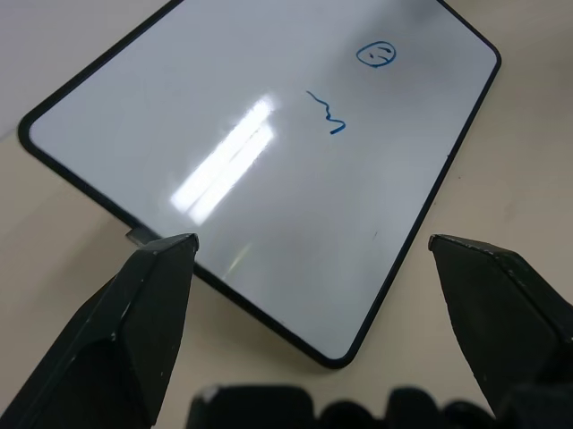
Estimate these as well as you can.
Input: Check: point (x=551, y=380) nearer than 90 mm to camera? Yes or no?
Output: Yes
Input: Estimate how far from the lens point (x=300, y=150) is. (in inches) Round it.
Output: Approx. 8 in
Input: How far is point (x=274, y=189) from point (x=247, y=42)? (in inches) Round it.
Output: Approx. 4 in
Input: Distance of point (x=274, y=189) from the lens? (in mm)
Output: Approx. 193 mm
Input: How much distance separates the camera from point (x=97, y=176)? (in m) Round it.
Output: Approx. 0.16 m
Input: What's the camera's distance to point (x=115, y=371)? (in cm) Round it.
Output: Approx. 6 cm
